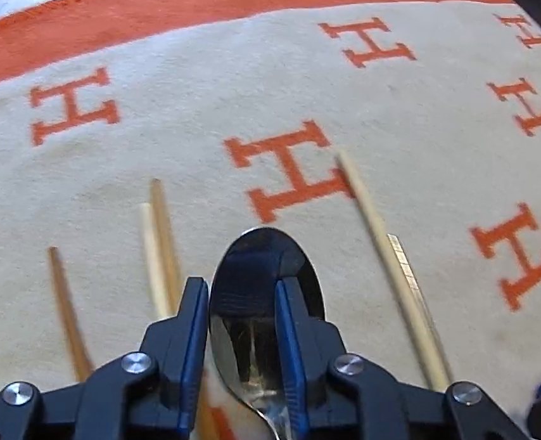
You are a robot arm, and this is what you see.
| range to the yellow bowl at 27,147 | not in view |
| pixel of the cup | cup not found |
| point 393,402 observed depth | 71 mm |
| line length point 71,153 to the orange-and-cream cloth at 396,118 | 163 mm |
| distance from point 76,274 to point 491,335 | 178 mm |
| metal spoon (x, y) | 263,321 |
